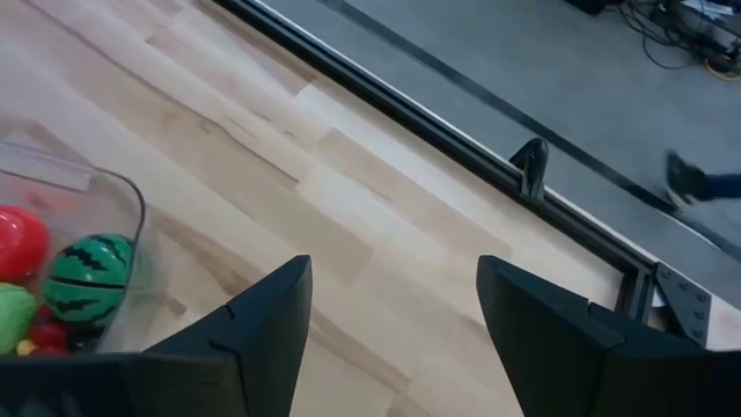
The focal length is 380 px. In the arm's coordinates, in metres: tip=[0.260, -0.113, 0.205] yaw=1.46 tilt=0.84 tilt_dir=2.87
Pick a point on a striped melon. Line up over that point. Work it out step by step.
Striped melon: pixel (89, 272)
Spot straight below the gripper: (336, 349)
Gap right in the image ≈ -0.163 m
Gap up in the image ≈ 0.035 m
Image right, in the arm's axes = (cos(yaw), sin(yaw)) = (cos(1.46), sin(1.46)) = (0.111, 0.994)
Image up, in the arm's axes = (-sin(yaw), cos(yaw)) = (-0.994, 0.111)
Move = gap right × image right + gap up × image up = -0.163 × (0.111, 0.994) + 0.035 × (-0.994, 0.111) = (-0.053, -0.158) m
Target = tip + move = (0.260, -0.113) + (-0.053, -0.158) = (0.207, -0.271) m
Distance to move = √((-0.053)² + (-0.158)²) = 0.167 m
Already lined up (within 0.02 m)? 0.167 ≥ 0.02, so no
